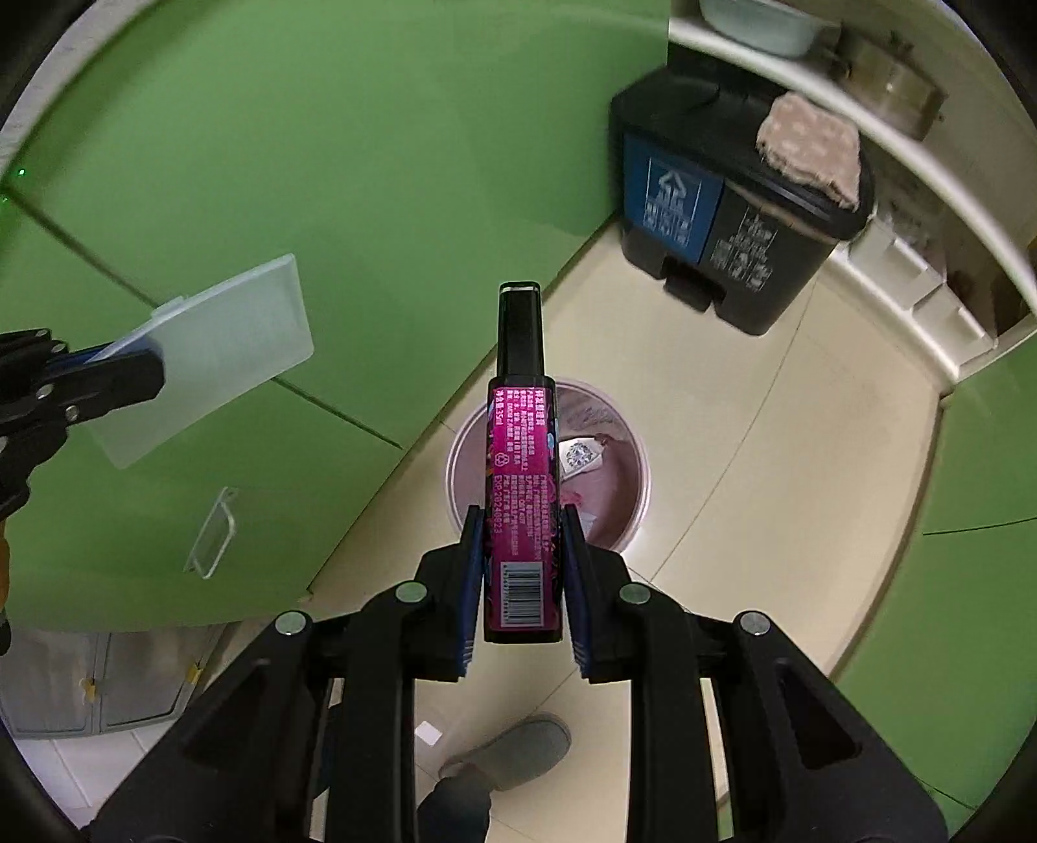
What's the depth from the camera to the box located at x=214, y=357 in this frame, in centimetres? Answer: 10.5
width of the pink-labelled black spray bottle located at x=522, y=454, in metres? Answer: 0.021
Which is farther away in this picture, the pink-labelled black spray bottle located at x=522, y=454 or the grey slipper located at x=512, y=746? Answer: grey slipper
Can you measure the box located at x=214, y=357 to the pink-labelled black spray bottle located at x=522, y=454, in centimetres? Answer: 10.9
